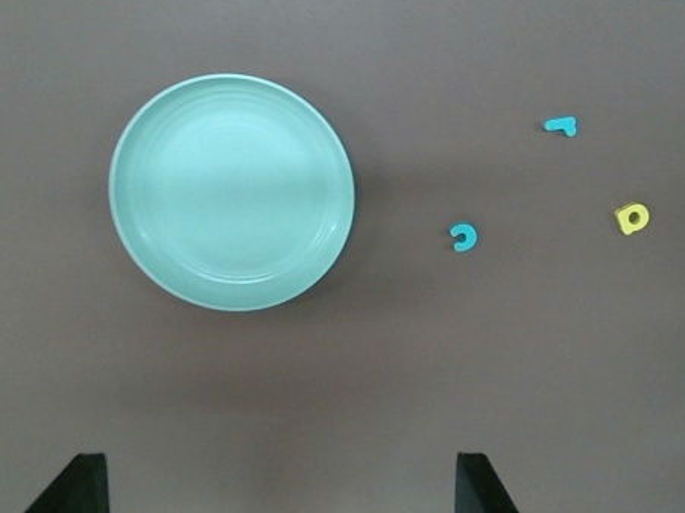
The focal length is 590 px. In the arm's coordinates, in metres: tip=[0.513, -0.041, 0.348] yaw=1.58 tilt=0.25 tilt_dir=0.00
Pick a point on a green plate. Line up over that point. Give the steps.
Green plate: pixel (233, 198)
Going straight down, the gripper lands at: (308, 178)
Error right in the image: about -0.064 m
Error up in the image: about -0.015 m
Image right, in the arm's axes = (cos(yaw), sin(yaw)) = (cos(1.58), sin(1.58)) = (-0.009, 1.000)
Image up, in the arm's axes = (-sin(yaw), cos(yaw)) = (-1.000, -0.009)
Move = error right * image right + error up * image up = -0.064 * (-0.009, 1.000) + (-0.015) * (-1.000, -0.009) = (0.016, -0.064) m
New position = tip + move = (0.513, -0.041) + (0.016, -0.064) = (0.529, -0.105) m
Length of the move = sqrt(0.016^2 + (-0.064)^2) = 0.066 m
Lined up before the move (within 0.02 m)? 0.066 >= 0.02, so no
